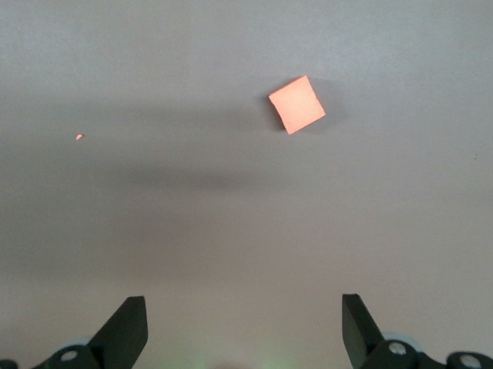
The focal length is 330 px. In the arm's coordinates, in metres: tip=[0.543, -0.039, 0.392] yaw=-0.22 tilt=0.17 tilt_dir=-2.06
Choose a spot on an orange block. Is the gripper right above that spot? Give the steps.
Orange block: at (297, 105)
Spot straight below the gripper: (268, 149)
Offset right in the image ~ 0.045 m
Offset up in the image ~ 0.069 m
Image right, in the arm's axes = (cos(yaw), sin(yaw)) = (cos(-0.22), sin(-0.22)) = (0.976, -0.218)
Image up, in the arm's axes = (-sin(yaw), cos(yaw)) = (0.218, 0.976)
Move = offset right * image right + offset up * image up = 0.045 * (0.976, -0.218) + 0.069 * (0.218, 0.976) = (0.059, 0.058) m
Goal = tip + move = (0.543, -0.039) + (0.059, 0.058) = (0.602, 0.019) m
Distance to move = sqrt(0.059**2 + 0.058**2) = 0.083 m
Lined up (within 0.02 m)? 0.083 >= 0.02, so no
